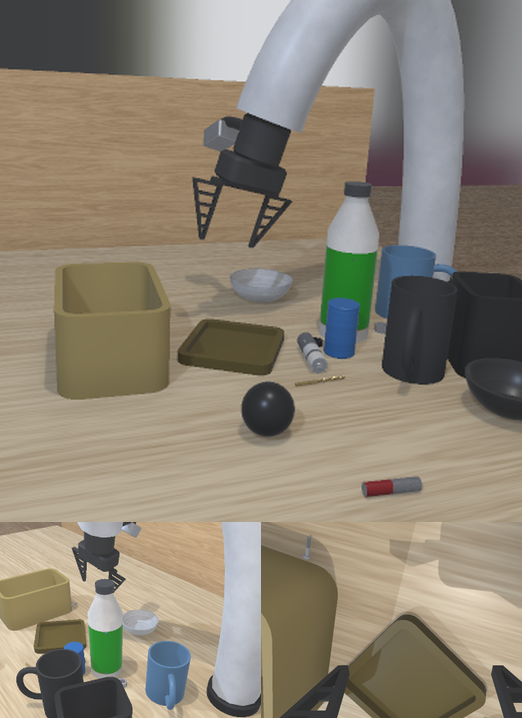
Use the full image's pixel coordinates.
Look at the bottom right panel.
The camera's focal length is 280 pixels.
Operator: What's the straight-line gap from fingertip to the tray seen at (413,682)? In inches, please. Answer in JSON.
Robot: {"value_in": 4.9}
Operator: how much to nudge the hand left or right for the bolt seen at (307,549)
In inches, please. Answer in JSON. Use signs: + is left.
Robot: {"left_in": 3.4}
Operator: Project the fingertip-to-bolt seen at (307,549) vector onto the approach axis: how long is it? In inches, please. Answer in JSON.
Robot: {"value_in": 4.7}
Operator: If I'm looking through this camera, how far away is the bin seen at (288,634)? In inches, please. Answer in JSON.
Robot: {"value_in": 7.2}
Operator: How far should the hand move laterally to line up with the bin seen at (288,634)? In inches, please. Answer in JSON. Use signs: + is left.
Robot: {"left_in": 3.3}
